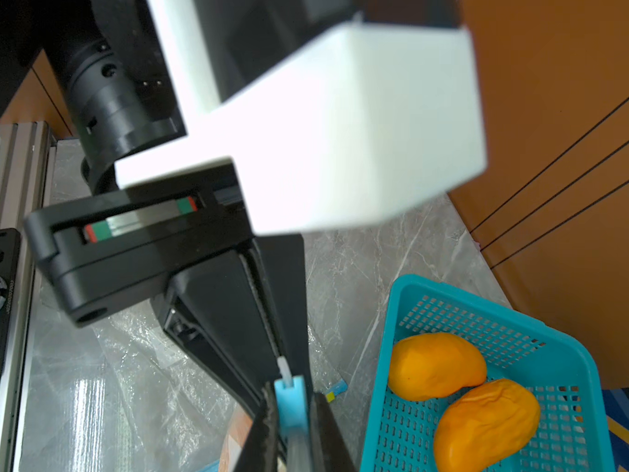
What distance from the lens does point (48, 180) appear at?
49.2cm

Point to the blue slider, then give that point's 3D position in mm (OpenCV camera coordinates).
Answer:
(289, 408), at (-8, 49, 95)

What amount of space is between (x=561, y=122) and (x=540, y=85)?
6.0 cm

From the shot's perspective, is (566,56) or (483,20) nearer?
(566,56)

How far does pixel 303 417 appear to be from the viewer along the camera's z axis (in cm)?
9.5

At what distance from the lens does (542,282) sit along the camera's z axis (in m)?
0.52

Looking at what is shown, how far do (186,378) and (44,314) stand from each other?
0.21 meters

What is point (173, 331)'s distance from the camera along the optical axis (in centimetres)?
12.1

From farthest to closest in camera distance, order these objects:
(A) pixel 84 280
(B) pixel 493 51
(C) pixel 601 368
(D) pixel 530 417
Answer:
(B) pixel 493 51
(C) pixel 601 368
(D) pixel 530 417
(A) pixel 84 280

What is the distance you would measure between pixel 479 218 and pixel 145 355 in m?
0.60

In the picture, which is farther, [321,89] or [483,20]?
[483,20]

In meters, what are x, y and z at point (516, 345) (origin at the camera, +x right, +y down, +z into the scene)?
(0.269, 0.136, 0.437)

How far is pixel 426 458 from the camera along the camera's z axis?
0.41 meters

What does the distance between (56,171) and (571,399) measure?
802 millimetres

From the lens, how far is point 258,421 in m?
0.08

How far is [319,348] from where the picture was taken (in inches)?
17.65

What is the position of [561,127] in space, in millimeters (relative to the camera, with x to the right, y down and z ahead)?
(338, -140, 451)

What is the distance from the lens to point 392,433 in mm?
418
